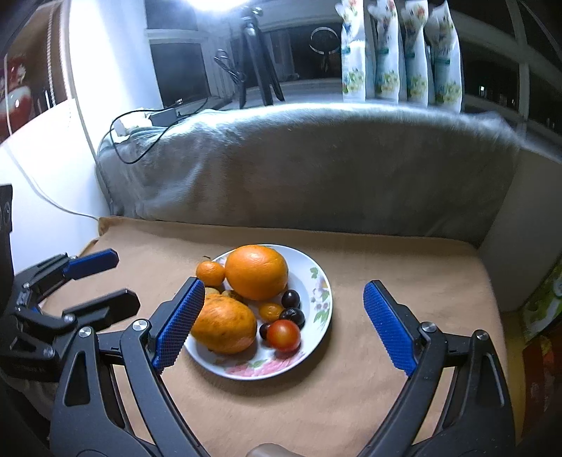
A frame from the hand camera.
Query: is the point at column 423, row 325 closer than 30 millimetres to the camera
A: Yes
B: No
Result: B
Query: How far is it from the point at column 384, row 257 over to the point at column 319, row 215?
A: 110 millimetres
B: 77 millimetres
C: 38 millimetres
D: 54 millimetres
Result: A
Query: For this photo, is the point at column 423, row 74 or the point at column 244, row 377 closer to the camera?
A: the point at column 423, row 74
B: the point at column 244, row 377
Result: B
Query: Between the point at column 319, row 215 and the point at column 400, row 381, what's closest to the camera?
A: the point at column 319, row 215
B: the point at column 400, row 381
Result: B
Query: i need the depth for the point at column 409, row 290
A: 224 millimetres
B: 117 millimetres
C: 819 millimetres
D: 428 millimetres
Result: A
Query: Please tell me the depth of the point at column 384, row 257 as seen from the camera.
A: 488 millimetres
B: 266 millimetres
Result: B
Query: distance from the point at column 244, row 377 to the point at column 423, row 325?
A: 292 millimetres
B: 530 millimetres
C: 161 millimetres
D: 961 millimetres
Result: C
